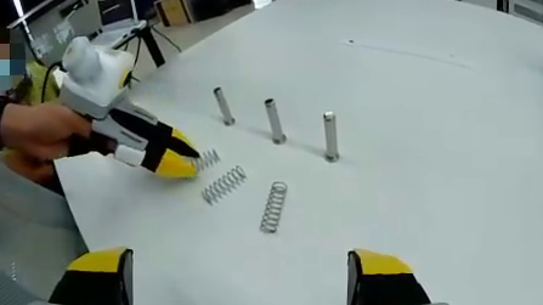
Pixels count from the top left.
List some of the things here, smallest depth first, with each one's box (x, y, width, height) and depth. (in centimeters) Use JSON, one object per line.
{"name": "metal spring", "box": [260, 181, 28, 52], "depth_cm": 25.8}
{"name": "metal cylindrical pin", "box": [323, 112, 17, 50], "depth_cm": 26.4}
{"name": "metal spring", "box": [202, 166, 45, 39], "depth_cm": 29.5}
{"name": "metal cylindrical pin", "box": [265, 98, 22, 47], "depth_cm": 31.1}
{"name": "metal spring", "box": [193, 149, 27, 24], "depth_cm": 33.5}

